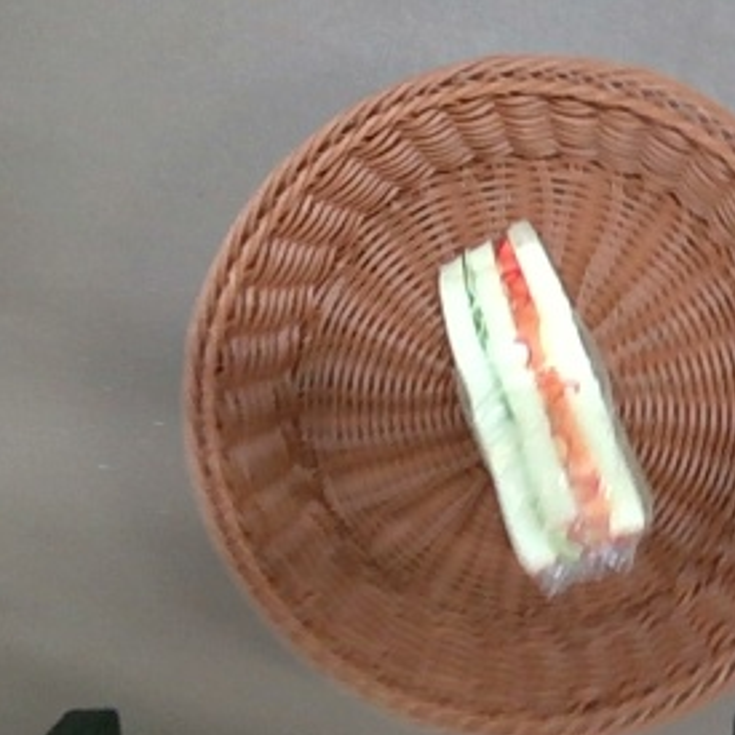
Sliding the sandwich straight sideways out of the frame, which way is the shorter trip, right or left?

Right.

For someone facing the lens head-on, which arm, right or left, would have to reach across their body to touch the sandwich?

Right.

